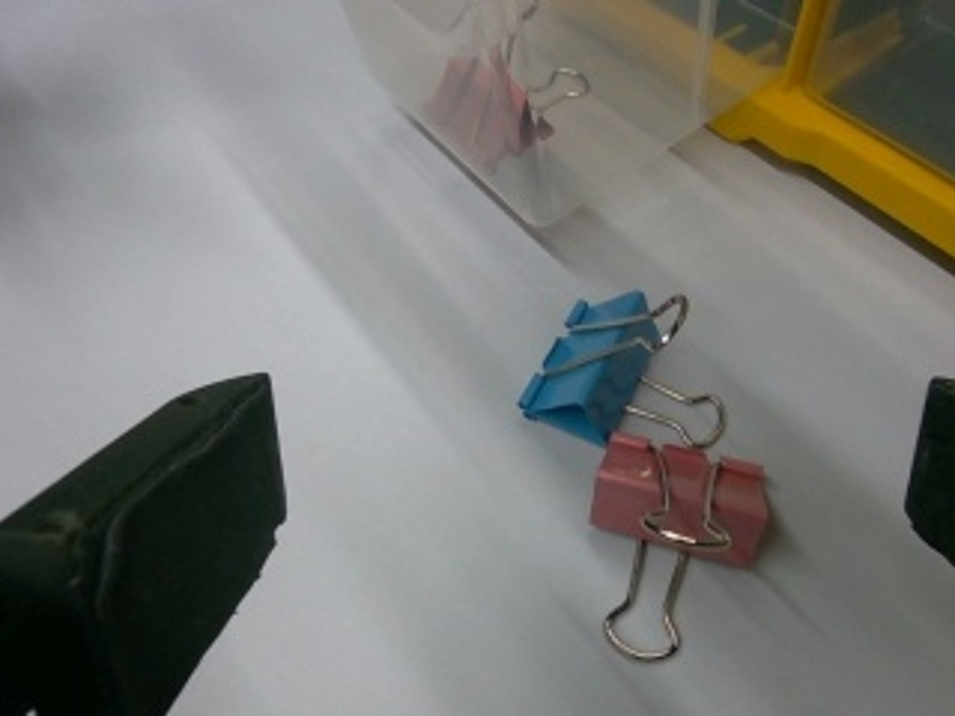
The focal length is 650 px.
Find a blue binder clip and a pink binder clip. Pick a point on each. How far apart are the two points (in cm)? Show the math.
Blue binder clip: at (580, 389), depth ≈ 17.3 cm
Pink binder clip: at (672, 499), depth ≈ 16.2 cm
Offset in the image plane ≈ 3.5 cm
Depth offset = 17.3 - 16.2 = 1.1 cm
Distance = √(offset in the image plane² + depth offset²) = √(3.5² + 1.1²) = 3.7 cm
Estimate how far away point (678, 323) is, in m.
0.20
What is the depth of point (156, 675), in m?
0.06
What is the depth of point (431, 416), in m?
0.20
